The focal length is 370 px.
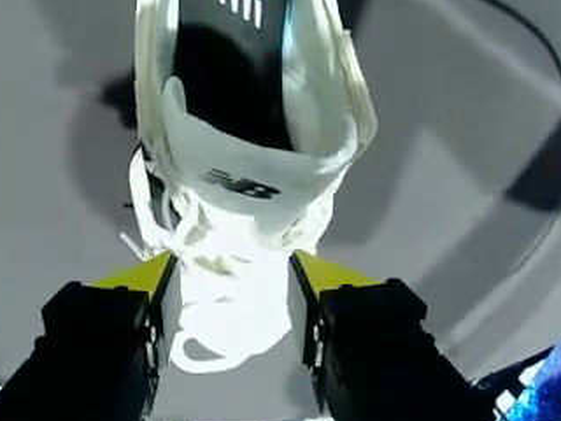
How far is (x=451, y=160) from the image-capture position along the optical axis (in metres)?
0.281

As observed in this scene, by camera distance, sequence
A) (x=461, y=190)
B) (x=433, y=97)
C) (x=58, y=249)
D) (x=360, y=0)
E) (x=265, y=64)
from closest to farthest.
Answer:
1. (x=265, y=64)
2. (x=360, y=0)
3. (x=58, y=249)
4. (x=433, y=97)
5. (x=461, y=190)

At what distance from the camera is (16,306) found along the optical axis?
246 millimetres

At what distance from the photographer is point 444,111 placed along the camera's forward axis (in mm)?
262

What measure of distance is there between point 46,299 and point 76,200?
0.317ft

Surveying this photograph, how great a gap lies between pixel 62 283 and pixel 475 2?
38.9 centimetres

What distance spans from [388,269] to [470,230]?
91 mm

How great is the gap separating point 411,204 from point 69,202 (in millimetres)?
253

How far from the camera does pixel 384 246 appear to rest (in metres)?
0.296

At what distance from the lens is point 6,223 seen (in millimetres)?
218

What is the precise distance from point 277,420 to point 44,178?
0.334 metres

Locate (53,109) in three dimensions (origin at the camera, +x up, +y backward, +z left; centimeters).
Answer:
(5.8, -19.7, 14.3)

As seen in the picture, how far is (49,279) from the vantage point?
243 mm

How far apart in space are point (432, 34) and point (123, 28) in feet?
0.705

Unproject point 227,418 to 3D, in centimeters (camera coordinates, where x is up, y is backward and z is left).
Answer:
(-22.3, -34.7, 4.7)

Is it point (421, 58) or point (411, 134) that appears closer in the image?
point (421, 58)

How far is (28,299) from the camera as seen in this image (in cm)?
24.6

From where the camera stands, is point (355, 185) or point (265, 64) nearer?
point (265, 64)

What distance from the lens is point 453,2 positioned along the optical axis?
0.751 feet

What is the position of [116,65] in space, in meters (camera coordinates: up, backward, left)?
(0.085, -0.196, 0.099)

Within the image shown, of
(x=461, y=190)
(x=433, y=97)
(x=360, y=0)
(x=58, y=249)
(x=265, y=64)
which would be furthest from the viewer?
(x=461, y=190)

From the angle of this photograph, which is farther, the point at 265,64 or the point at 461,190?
the point at 461,190

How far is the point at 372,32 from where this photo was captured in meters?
0.225
